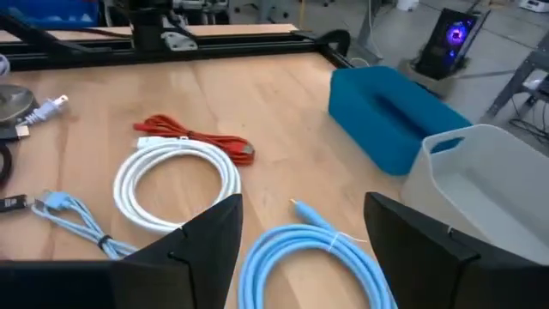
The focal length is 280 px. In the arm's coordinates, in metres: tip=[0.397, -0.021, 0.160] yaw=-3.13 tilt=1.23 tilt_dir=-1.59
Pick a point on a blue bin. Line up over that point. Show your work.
Blue bin: pixel (410, 117)
Going straight down, the gripper lands: below the image
Gap right in the image ~ 0.222 m
Gap up in the image ~ 0.313 m
Image right, in the arm's axes = (cos(yaw), sin(yaw)) = (cos(-3.13), sin(-3.13)) = (-1.000, -0.012)
Image up, in the arm's axes = (-sin(yaw), cos(yaw)) = (0.012, -1.000)
Move = gap right * image right + gap up * image up = 0.222 * (-1.000, -0.012) + 0.313 * (0.012, -1.000) = (-0.218, -0.316) m
New position = tip + move = (0.397, -0.021) + (-0.218, -0.316) = (0.179, -0.337) m
Length of the move = sqrt((-0.218)**2 + (-0.316)**2) = 0.384 m
Lined up before moving (within 0.02 m)? 0.384 >= 0.02, so no
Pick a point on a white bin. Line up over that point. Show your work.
White bin: pixel (477, 184)
Going straight down, the gripper lands: below the image
Gap right in the image ~ 0.276 m
Gap up in the image ~ 0.187 m
Image right, in the arm's axes = (cos(yaw), sin(yaw)) = (cos(-3.13), sin(-3.13)) = (-1.000, -0.012)
Image up, in the arm's axes = (-sin(yaw), cos(yaw)) = (0.012, -1.000)
Move = gap right * image right + gap up * image up = 0.276 * (-1.000, -0.012) + 0.187 * (0.012, -1.000) = (-0.274, -0.190) m
New position = tip + move = (0.397, -0.021) + (-0.274, -0.190) = (0.123, -0.211) m
Length of the move = sqrt((-0.274)**2 + (-0.190)**2) = 0.333 m
Lined up before moving (within 0.02 m)? 0.333 >= 0.02, so no
